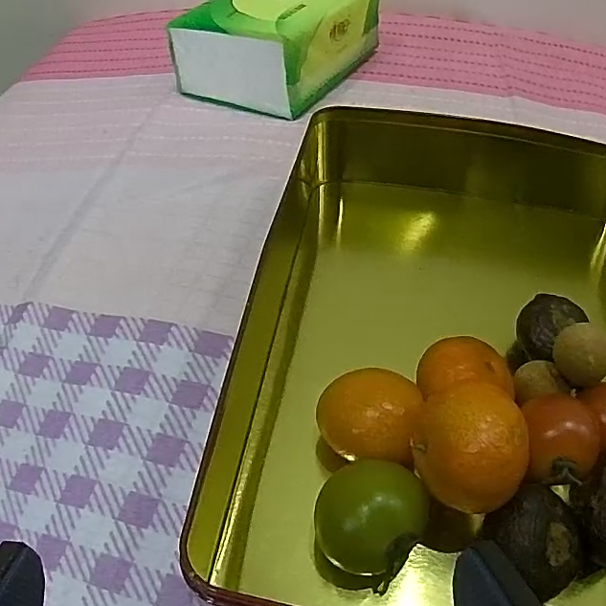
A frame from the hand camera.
### A tool is carried from the green tomato seen at (371, 505) straight over to the green tissue pack seen at (276, 42). Does it head right or left in the picture?
left

### If the green tomato seen at (371, 505) and the green tissue pack seen at (276, 42) were swept rightward together in the camera's view, which of the green tissue pack seen at (276, 42) or the green tomato seen at (371, 505) would be at the back, liable to be bumped from behind?
the green tissue pack

### If you set aside whichever of the green tissue pack seen at (276, 42) and the green tomato seen at (371, 505) is farther from the camera, is the green tissue pack seen at (276, 42) what remains?
no

### To spot the gold tin seen at (414, 228) near the beginning of an edge-to-edge sweep of the photo, should the sweep begin at the left or right edge?
right

